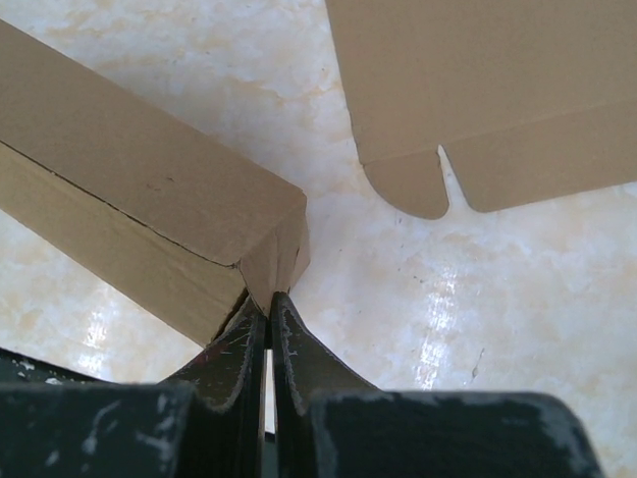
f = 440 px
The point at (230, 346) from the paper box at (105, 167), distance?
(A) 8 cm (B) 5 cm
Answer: A
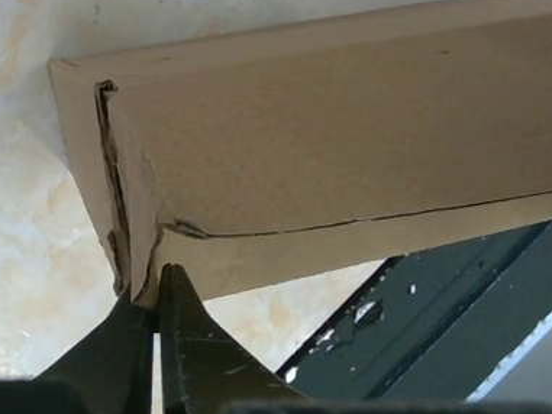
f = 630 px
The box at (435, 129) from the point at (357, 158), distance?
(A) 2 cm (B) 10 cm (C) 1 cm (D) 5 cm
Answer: A
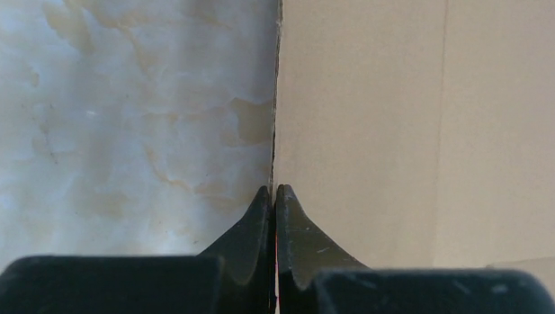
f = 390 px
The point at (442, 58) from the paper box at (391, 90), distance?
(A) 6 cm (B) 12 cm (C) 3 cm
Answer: A
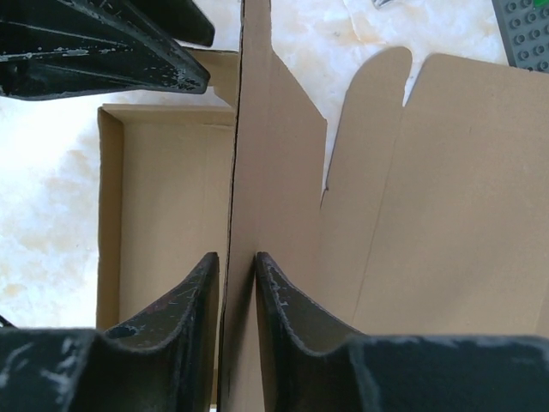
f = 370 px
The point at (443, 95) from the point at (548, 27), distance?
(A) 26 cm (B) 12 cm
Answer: B
